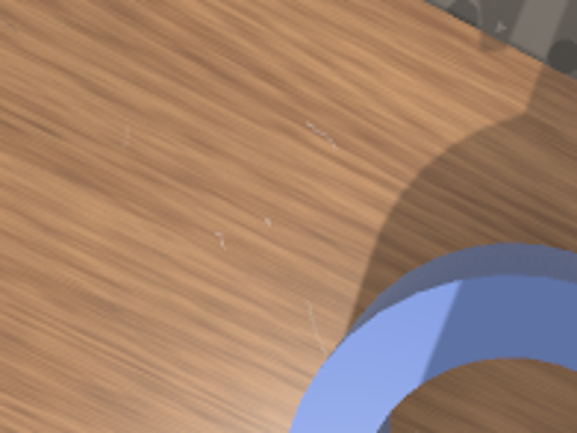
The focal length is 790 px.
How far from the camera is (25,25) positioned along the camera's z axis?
0.252 m

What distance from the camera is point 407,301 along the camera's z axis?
182mm

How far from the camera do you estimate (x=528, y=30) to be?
21.4 centimetres

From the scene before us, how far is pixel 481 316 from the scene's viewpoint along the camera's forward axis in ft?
0.582

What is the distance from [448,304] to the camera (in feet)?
0.588
